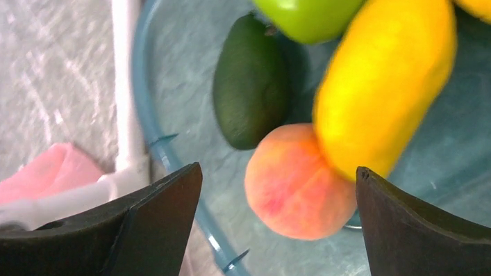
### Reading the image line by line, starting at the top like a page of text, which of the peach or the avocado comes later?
the peach

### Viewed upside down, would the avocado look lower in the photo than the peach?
yes

